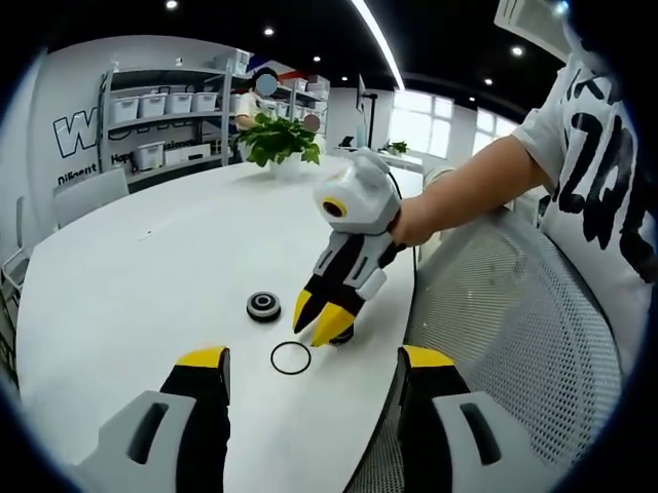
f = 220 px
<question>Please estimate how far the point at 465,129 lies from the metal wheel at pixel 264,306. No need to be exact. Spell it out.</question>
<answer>five thousand eight hundred twenty-nine millimetres</answer>
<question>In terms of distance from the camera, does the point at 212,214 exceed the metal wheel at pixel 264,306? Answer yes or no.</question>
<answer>yes</answer>
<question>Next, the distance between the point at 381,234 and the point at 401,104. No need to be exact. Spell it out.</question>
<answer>five thousand seven hundred thirty millimetres</answer>
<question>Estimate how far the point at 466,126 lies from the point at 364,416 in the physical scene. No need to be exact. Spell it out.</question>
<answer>five thousand nine hundred one millimetres</answer>
